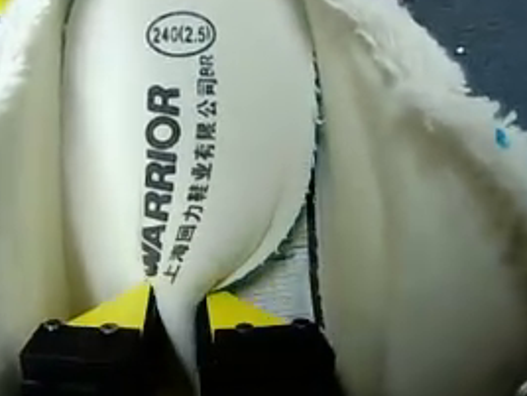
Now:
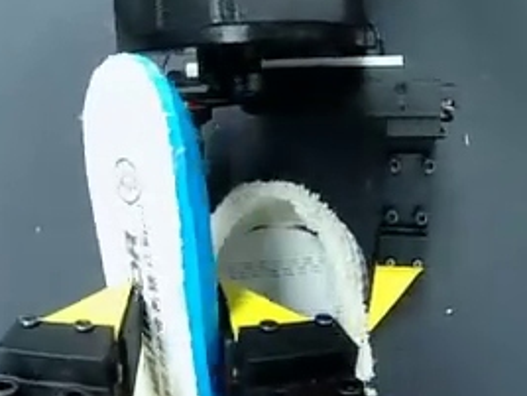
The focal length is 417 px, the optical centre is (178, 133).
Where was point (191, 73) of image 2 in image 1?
out of view
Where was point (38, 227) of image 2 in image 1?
out of view
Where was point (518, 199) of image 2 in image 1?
out of view
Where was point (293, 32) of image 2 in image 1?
moved
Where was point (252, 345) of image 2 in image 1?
on the gripper
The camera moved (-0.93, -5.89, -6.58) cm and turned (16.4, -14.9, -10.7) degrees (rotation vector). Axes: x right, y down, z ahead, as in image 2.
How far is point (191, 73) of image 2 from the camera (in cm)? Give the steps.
Same point in image 1: out of view, so can't triangulate
Estimated depth ≈ 18.0 cm
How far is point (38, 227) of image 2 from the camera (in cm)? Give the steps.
Same point in image 1: out of view, so can't triangulate
Estimated depth ≈ 27.3 cm
